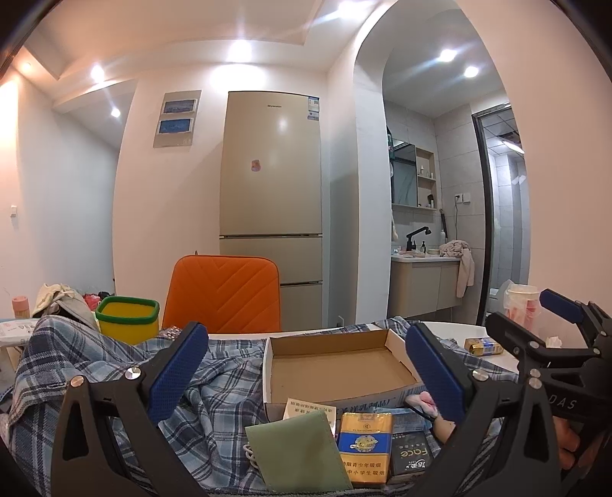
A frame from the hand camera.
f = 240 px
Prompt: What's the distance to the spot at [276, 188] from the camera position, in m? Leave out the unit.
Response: 1.130

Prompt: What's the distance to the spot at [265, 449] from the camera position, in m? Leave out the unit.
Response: 0.144

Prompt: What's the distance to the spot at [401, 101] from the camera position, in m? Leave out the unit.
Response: 1.813

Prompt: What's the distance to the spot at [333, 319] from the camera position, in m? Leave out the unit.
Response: 1.720

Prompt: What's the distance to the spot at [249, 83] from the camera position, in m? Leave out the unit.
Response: 1.487

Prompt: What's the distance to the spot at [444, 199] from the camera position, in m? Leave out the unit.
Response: 2.000

